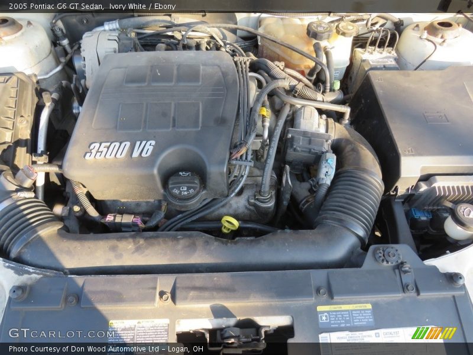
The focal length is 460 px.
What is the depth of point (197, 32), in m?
1.247
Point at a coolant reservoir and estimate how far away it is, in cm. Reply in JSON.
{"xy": [307, 43], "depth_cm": 121.0}
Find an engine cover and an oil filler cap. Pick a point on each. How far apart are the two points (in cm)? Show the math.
Engine cover: at (155, 125), depth ≈ 88.5 cm
Oil filler cap: at (184, 185), depth ≈ 86.8 cm
Offset across the image ≈ 13.1 cm
Depth offset = 88.5 − 86.8 = 1.7 cm
Straight-line distance = √(offset across the image² + depth offset²) = √(13.1² + 1.7²) = 13.2 cm
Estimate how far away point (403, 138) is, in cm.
97.1
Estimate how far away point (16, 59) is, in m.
1.125
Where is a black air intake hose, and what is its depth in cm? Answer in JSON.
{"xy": [353, 186], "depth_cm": 93.3}
